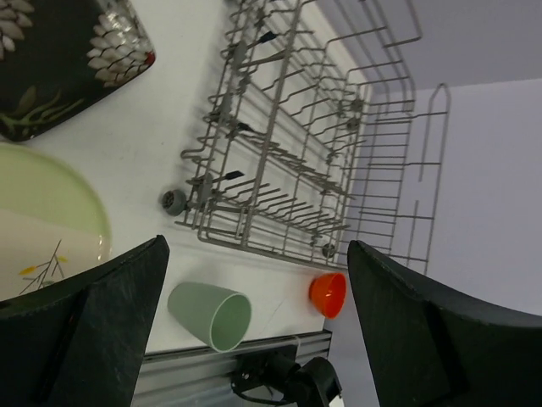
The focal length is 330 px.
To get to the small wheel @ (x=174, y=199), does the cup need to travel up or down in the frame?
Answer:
up
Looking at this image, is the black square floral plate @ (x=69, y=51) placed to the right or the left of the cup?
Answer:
left
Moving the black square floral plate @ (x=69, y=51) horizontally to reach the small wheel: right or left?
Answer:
right
